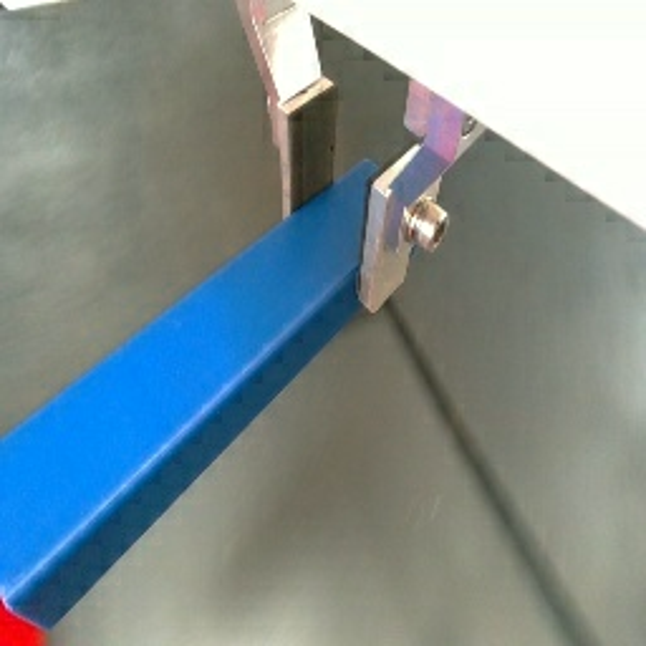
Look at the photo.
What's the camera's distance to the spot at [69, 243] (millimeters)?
258mm from the camera.
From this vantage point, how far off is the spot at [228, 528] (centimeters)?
Around 26.2cm.
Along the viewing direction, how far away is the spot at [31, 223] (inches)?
9.8in, roughly.
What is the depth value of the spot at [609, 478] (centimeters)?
It's 23.2cm away.
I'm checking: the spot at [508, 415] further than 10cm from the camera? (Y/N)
Y
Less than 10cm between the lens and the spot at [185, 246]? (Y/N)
N
